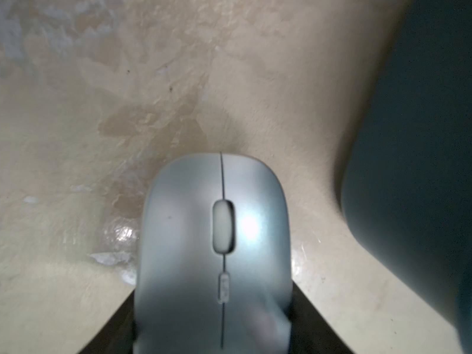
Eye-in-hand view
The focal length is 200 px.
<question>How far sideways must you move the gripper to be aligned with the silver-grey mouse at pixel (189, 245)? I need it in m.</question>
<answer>0.010 meters to the left</answer>
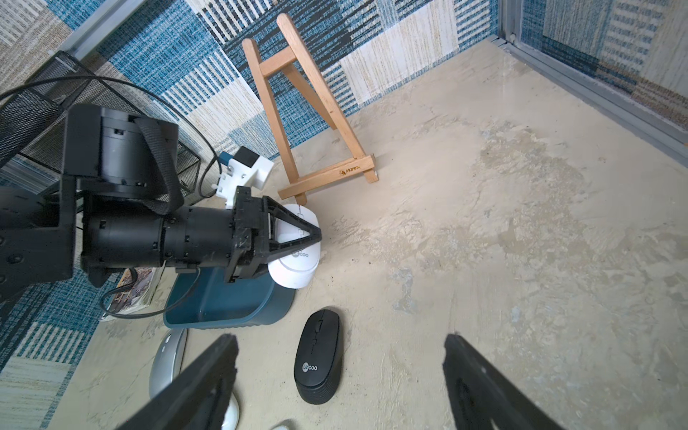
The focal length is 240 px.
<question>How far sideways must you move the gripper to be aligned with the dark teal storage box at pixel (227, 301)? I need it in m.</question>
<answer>0.215 meters to the left</answer>
